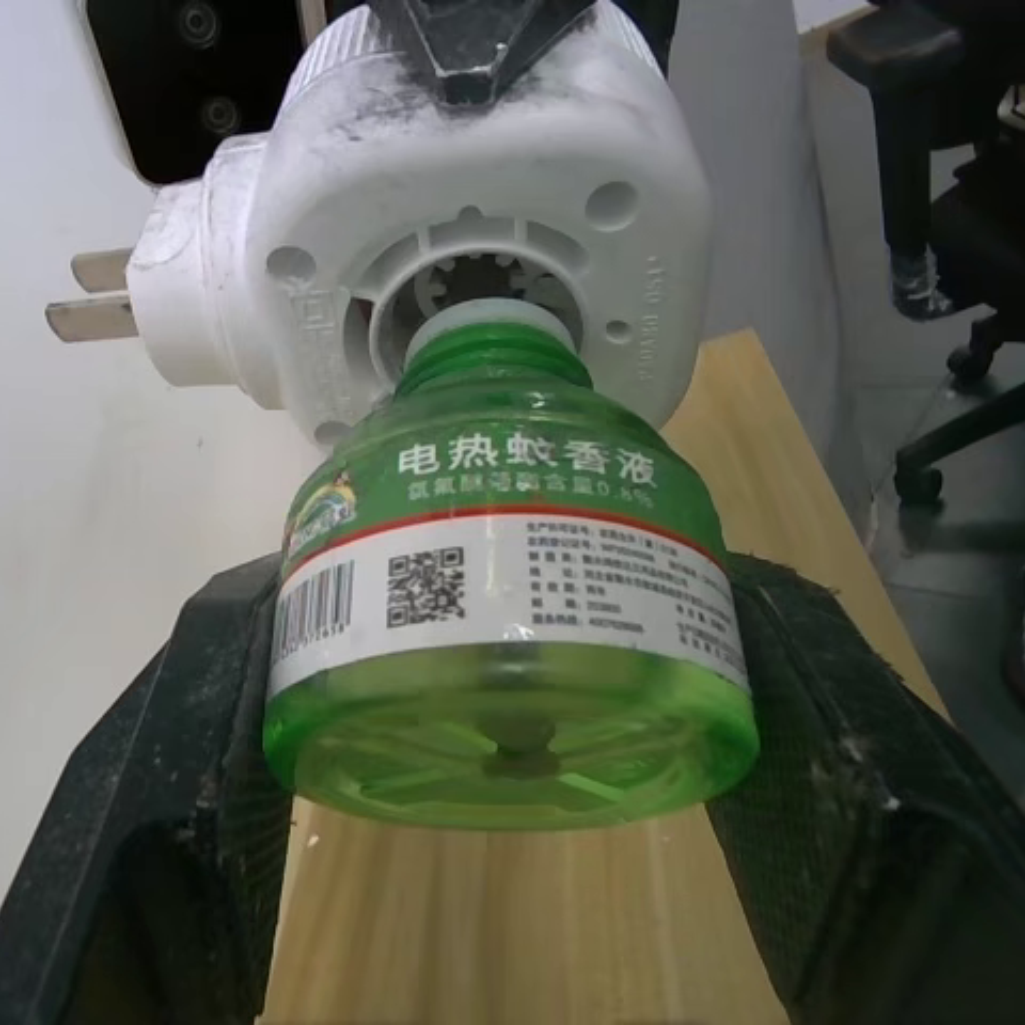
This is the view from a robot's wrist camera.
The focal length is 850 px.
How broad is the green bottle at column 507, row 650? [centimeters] Around 3.7 cm, I'd say.
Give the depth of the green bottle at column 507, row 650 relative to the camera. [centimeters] 5.8 cm.
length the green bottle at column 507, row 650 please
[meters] Estimated 0.056 m.
